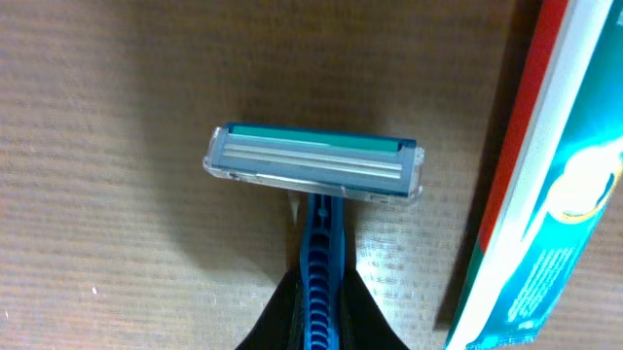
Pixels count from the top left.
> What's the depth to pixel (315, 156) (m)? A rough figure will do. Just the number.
0.06
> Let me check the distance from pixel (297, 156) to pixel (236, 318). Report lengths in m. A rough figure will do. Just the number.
0.07
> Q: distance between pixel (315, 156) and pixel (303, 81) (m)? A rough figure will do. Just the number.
0.02
